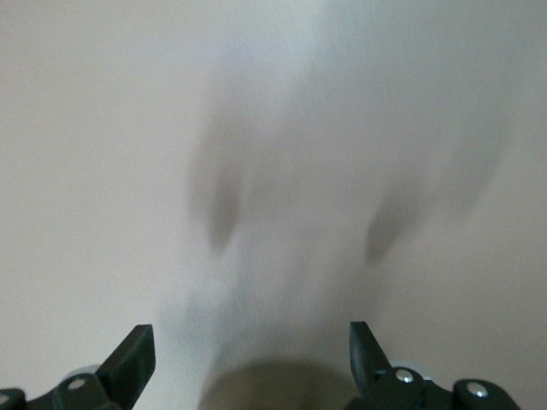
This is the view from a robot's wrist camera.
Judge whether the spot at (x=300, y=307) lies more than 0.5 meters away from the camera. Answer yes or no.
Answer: No.
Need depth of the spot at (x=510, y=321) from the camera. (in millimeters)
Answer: 187
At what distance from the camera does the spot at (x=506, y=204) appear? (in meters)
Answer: 0.173
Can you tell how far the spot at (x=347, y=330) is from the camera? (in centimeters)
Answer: 19.8
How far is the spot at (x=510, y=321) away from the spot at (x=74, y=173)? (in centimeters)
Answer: 26.6
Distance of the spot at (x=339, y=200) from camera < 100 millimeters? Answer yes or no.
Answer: No.
